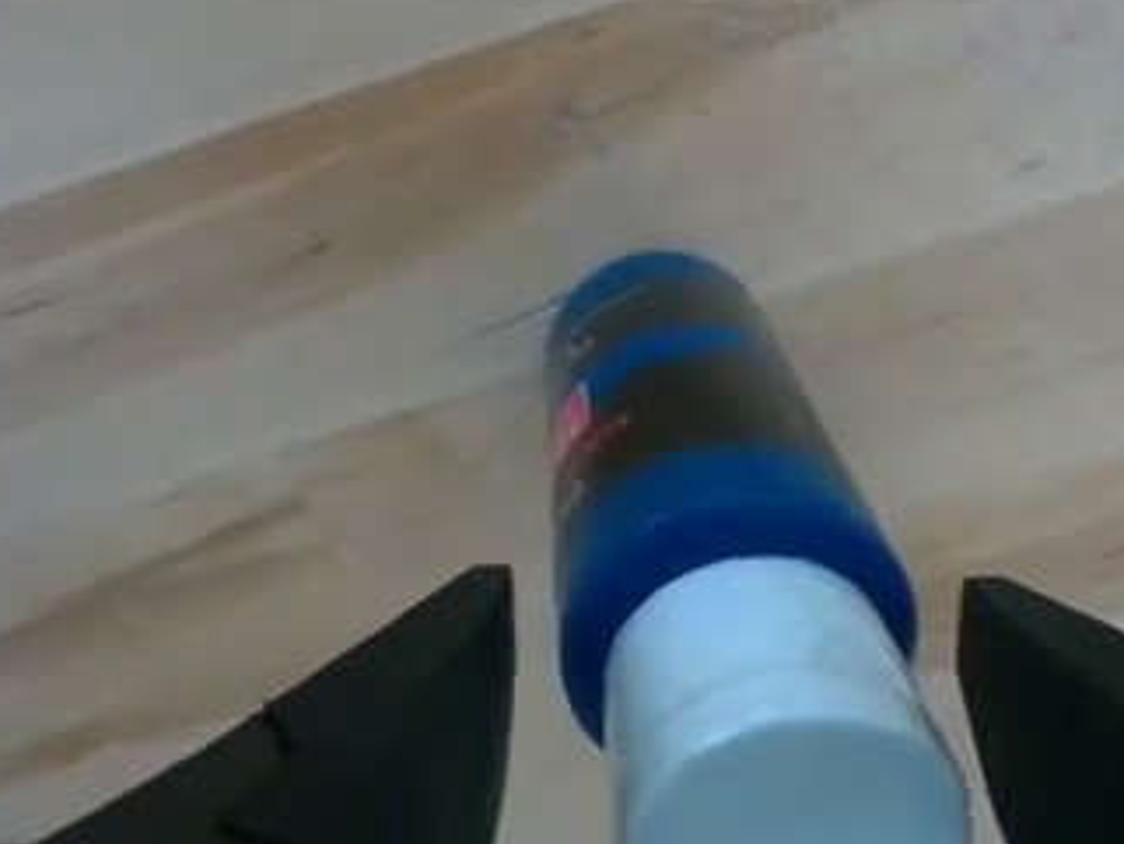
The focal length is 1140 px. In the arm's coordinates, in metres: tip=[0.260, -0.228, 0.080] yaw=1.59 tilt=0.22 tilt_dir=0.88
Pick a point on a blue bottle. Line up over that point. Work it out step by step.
Blue bottle: at (705, 530)
Where the gripper would land: (742, 616)
Offset right in the image ≈ -0.005 m
Offset up in the image ≈ 0.013 m
Image right, in the arm's axes = (cos(yaw), sin(yaw)) = (cos(1.59), sin(1.59)) = (-0.019, 1.000)
Image up, in the arm's axes = (-sin(yaw), cos(yaw)) = (-1.000, -0.019)
Move = offset right × image right + offset up × image up = -0.005 × (-0.019, 1.000) + 0.013 × (-1.000, -0.019) = (-0.013, -0.005) m
Goal = tip + move = (0.260, -0.228) + (-0.013, -0.005) = (0.247, -0.233) m
Distance to move = √((-0.013)² + (-0.005)²) = 0.014 m
Lined up already (within 0.02 m)? 0.014 < 0.02, so yes
